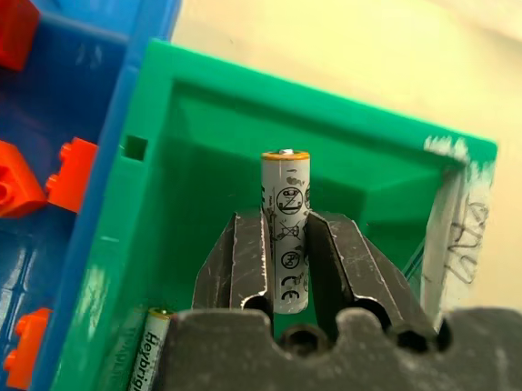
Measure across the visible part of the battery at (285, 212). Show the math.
Physical size ≈ 5.0 cm
Opposite edges: (285, 149), (285, 313)
Size in the image = 313 - 149 = 164 px
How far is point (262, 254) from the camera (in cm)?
7.4
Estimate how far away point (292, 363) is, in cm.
5.1
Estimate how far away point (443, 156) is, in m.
0.116
